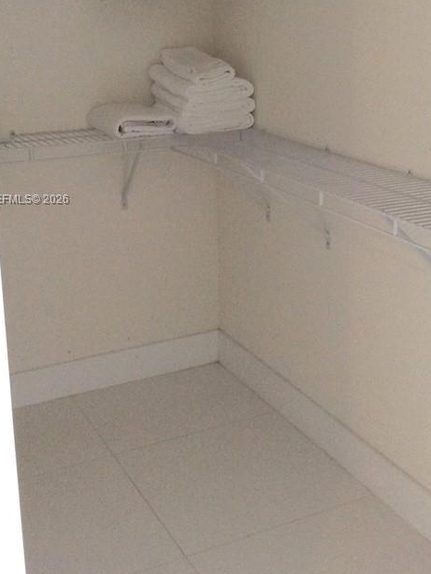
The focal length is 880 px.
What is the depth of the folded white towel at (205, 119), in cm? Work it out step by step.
Edges: (154, 105), (254, 107)
Actual span ≈ 36.2 cm
Span in the image = √((254 - 154)² + (107 - 105)²) = 100 px
Depth = focal length · actual span / span in the image = 880 · 36.2 / 100 = 318.6 cm
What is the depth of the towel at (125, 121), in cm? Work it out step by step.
Edges: (87, 121), (175, 121)
Actual span ≈ 31.0 cm
Span in the image = 175 - 87 = 88 px
Depth = focal length · actual span / span in the image = 880 · 31.0 / 88 = 310.0 cm
